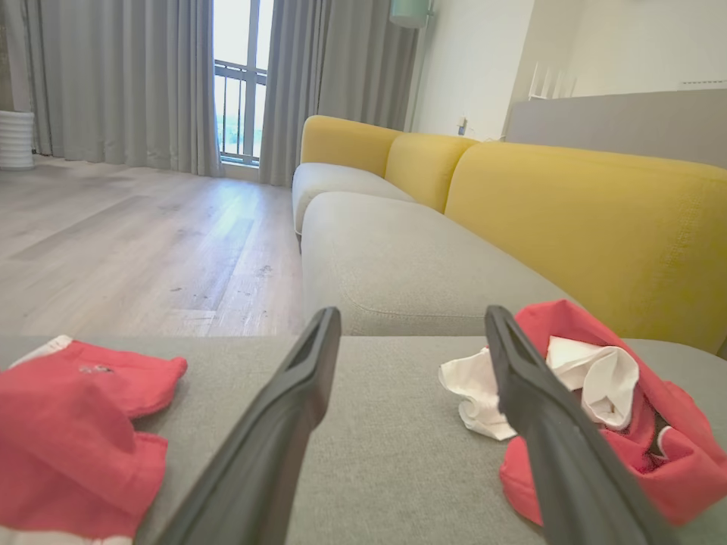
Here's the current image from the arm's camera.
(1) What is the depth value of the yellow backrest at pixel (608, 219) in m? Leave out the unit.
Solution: 0.77
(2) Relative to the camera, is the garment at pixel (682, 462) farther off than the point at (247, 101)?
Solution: no
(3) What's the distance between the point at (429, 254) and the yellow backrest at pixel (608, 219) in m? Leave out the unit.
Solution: 0.41
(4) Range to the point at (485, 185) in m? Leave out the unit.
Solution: 1.34
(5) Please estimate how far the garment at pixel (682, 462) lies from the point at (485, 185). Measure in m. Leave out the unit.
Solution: 1.25
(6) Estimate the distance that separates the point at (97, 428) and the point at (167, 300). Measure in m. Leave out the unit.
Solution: 1.14
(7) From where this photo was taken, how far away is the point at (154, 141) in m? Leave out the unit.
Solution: 3.32
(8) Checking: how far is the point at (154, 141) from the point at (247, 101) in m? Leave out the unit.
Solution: 0.84
